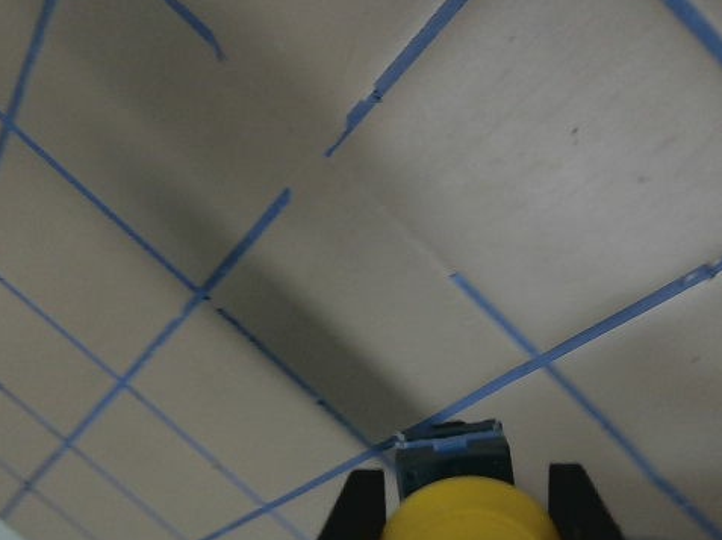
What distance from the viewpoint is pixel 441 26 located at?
0.44 meters

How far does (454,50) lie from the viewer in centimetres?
44.2

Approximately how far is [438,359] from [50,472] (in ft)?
2.55

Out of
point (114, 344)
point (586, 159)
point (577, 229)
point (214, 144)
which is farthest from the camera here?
point (114, 344)

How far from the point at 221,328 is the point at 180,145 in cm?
20.8

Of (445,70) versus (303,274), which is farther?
(303,274)

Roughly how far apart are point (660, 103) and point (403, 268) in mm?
239

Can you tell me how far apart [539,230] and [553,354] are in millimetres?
118

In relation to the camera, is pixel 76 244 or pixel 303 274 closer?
pixel 303 274

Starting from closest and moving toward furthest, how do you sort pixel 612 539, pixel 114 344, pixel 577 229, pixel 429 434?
pixel 612 539 < pixel 429 434 < pixel 577 229 < pixel 114 344

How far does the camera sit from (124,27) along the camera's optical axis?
1.768ft

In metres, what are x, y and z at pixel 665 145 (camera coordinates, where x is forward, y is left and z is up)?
(0.421, -0.188, 0.077)

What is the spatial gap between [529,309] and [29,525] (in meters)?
1.14

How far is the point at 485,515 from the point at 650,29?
33.8 centimetres

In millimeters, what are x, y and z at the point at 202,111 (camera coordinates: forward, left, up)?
(559, 124, 125)

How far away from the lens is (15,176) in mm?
706

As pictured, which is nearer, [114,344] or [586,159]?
[586,159]

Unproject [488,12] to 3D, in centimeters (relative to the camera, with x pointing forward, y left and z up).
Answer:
(41.9, -7.7, 15.6)

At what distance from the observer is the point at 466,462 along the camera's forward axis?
0.585 ft

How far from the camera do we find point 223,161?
1.913 ft

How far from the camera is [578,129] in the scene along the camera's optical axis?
0.44 meters

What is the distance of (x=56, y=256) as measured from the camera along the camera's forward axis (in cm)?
76.2

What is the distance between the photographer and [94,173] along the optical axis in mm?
657
